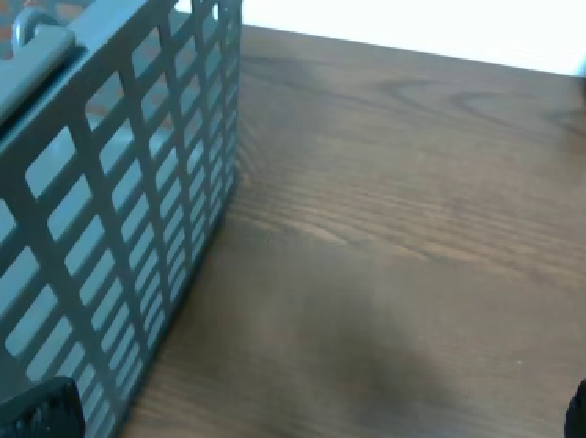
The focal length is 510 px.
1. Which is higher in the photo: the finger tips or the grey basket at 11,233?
The grey basket at 11,233 is higher in the photo.
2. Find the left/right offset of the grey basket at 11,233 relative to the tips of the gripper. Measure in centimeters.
9.3 centimeters left.
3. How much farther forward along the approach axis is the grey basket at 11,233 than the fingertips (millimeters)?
It's 66 millimeters.
